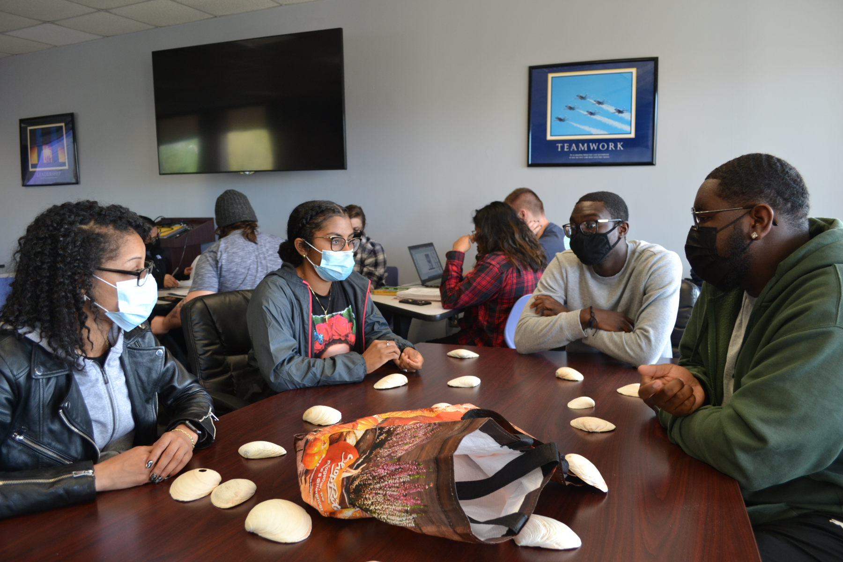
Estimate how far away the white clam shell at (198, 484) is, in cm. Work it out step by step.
Edges: (170, 494), (220, 474)
Physical size ~ 9.1 cm
Size in the image = sqrt((220 - 170)**2 + (494 - 474)**2) = 54 px
Focal length ~ 570 px
Distance from the camera = focal length * physical size / size in the image = 570 * 9.1 / 54 = 96.1 cm
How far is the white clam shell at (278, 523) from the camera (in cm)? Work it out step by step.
Edges: (249, 511), (311, 530)
Physical size ~ 9.5 cm
Size in the image = sqrt((311 - 249)**2 + (530 - 511)**2) = 65 px
Distance from the camera = focal length * physical size / size in the image = 570 * 9.5 / 65 = 83.3 cm
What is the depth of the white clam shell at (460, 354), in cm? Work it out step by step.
Edges: (447, 353), (478, 356)
Physical size ~ 10.2 cm
Size in the image = sqrt((478 - 447)**2 + (356 - 353)**2) = 31 px
Distance from the camera = focal length * physical size / size in the image = 570 * 10.2 / 31 = 187.5 cm
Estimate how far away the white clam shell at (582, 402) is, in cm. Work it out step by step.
Edges: (567, 404), (594, 402)
Physical size ~ 6.5 cm
Size in the image = sqrt((594 - 567)**2 + (404 - 402)**2) = 27 px
Distance from the camera = focal length * physical size / size in the image = 570 * 6.5 / 27 = 137.2 cm
